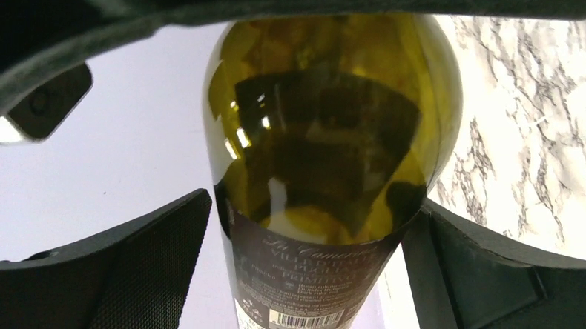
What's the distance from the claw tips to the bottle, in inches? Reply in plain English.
That's about 2.9 in.
